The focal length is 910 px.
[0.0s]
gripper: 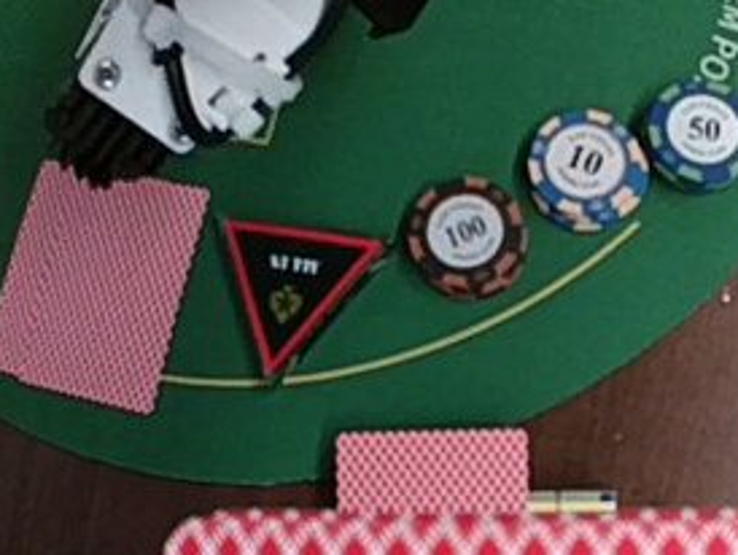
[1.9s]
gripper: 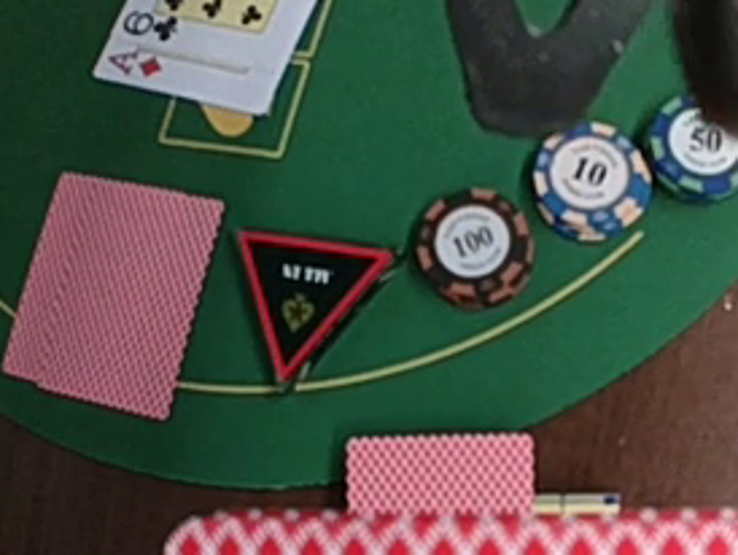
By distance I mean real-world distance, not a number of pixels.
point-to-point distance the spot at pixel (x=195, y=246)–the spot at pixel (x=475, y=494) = 5.8 inches
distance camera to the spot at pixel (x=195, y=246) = 14.0 inches
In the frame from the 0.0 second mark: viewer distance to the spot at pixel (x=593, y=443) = 11.8 inches
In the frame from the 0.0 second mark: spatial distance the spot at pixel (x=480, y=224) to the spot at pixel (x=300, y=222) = 2.7 inches
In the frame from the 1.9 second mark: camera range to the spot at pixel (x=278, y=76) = 14.5 inches
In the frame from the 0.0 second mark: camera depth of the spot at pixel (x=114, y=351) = 13.4 inches
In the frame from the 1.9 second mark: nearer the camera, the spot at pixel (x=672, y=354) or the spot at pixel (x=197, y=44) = the spot at pixel (x=672, y=354)
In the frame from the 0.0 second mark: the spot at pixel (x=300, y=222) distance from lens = 13.3 inches
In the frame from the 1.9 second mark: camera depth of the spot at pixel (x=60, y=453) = 13.8 inches
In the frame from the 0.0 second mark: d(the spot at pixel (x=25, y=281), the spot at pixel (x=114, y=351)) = 2.1 inches
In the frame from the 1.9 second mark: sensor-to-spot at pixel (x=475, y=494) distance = 11.5 inches
